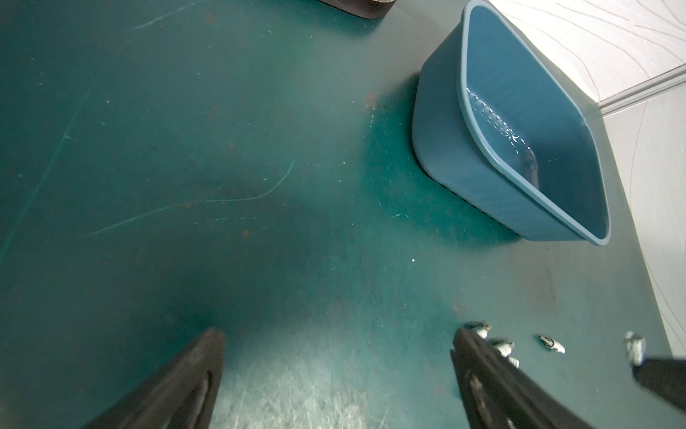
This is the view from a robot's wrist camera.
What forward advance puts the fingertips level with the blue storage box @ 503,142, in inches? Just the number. 9.4
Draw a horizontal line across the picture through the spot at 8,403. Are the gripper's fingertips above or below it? above
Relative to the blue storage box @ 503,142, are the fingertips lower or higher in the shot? lower
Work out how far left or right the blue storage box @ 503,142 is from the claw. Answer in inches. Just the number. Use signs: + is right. 8.0
